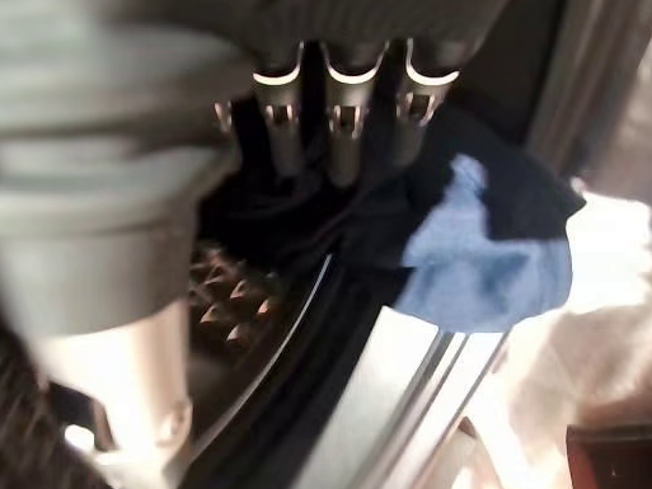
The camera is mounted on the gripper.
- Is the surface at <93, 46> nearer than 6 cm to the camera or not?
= yes
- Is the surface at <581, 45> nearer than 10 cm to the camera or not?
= no
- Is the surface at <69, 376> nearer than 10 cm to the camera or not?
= yes
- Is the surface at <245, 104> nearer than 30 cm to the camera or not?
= yes
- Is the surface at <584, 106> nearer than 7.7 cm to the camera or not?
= no
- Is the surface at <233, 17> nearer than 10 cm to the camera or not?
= yes
